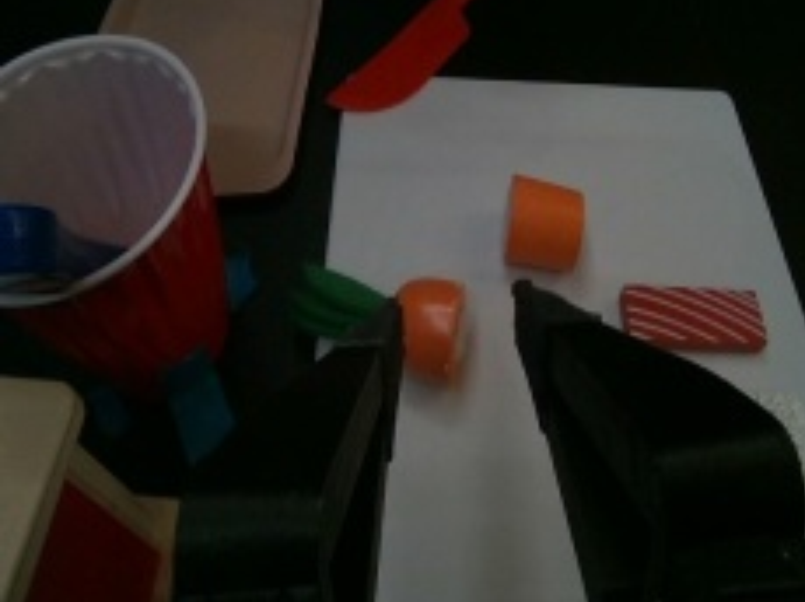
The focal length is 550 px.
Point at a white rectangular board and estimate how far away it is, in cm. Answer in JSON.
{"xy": [698, 162], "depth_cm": 35.2}
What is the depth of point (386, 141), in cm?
35.1
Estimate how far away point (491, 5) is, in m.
0.415
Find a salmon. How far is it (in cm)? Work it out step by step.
Location: (691, 313)
Endpoints: (620, 316), (763, 322)
Apparent size = sqrt((763 - 620)**2 + (322 - 316)**2) = 143 px
Physical size ~ 7.5 cm
Distance from the camera = focal length * physical size / apparent size = 550 * 7.5 / 143 = 28.8 cm
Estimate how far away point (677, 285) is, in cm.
31.2
